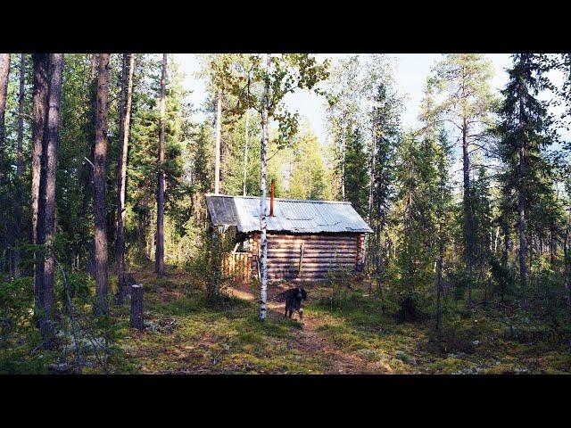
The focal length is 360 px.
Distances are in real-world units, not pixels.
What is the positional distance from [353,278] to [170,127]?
15404 mm

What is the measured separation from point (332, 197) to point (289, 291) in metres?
35.4

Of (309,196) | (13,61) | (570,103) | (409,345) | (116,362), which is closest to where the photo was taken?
(116,362)

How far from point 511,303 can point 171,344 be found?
13582 millimetres

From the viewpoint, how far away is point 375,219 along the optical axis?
1207 inches

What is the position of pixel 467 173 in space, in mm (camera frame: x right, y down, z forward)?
(11603, -2582, 22719)

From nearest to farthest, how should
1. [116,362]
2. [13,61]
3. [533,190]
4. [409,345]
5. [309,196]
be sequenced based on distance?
[116,362] < [409,345] < [533,190] < [13,61] < [309,196]

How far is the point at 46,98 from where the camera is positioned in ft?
35.2

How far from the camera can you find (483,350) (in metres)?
9.20

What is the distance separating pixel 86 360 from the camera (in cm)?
726

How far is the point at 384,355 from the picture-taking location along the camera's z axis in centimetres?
873

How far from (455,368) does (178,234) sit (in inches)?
994

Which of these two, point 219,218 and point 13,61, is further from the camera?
point 13,61

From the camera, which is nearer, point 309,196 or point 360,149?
point 360,149

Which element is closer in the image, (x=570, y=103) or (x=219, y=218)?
(x=570, y=103)

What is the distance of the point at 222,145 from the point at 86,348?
31.6 m

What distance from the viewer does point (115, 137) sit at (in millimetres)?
24891

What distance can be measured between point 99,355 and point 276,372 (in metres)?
3.71

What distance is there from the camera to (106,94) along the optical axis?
1108 centimetres

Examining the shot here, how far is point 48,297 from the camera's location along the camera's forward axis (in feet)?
28.0

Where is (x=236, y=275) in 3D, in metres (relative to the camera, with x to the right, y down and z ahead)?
(-2.53, 3.23, 18.59)

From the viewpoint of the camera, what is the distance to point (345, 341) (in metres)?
9.99

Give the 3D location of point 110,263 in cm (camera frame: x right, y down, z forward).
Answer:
(-1123, 317, 2288)
